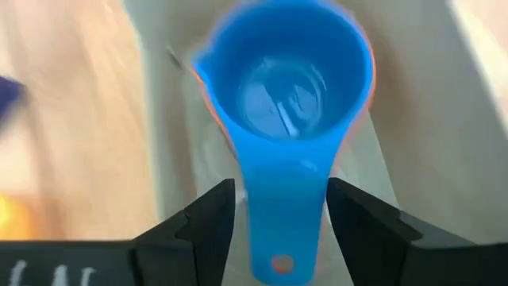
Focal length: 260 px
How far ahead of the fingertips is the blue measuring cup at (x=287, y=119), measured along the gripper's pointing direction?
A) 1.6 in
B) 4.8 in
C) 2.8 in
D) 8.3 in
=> A
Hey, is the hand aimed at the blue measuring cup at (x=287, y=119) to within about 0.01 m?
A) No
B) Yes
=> A
